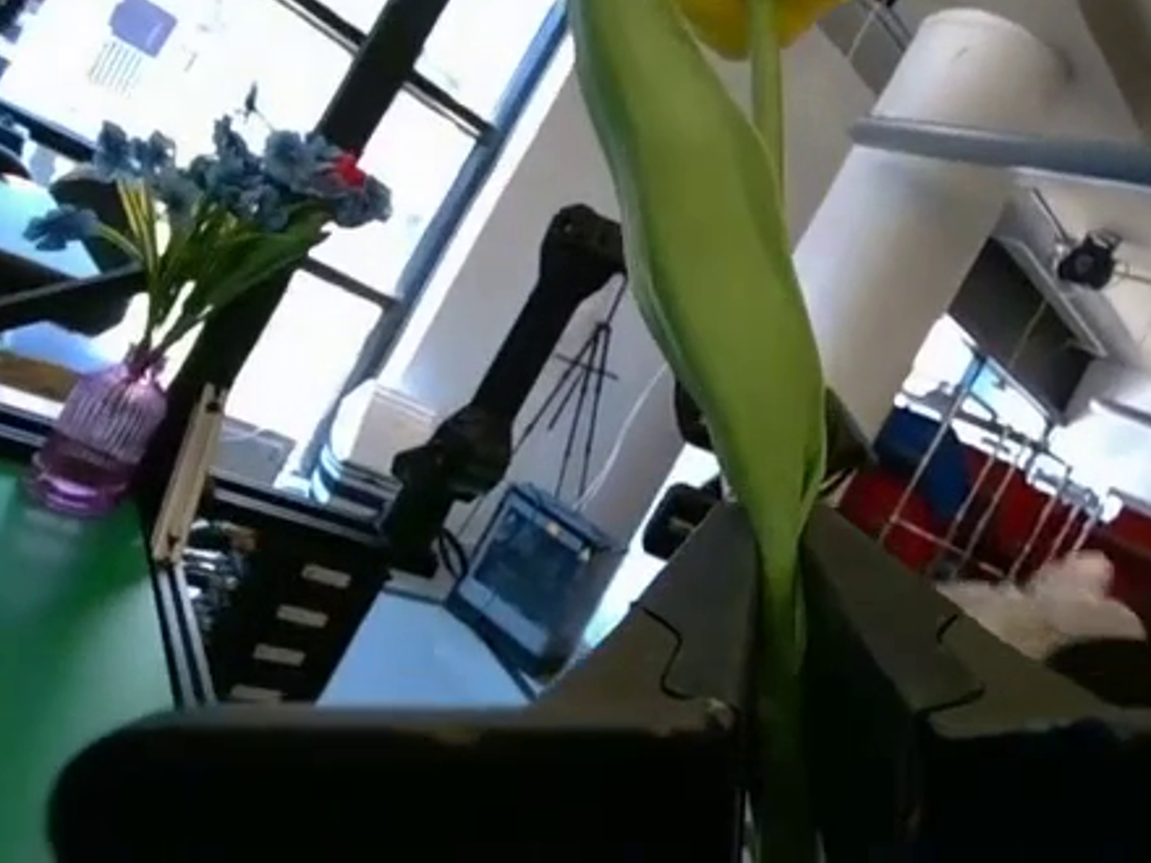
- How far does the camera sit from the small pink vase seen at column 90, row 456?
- 63.7 cm
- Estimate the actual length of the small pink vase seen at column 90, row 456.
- 13.1 cm
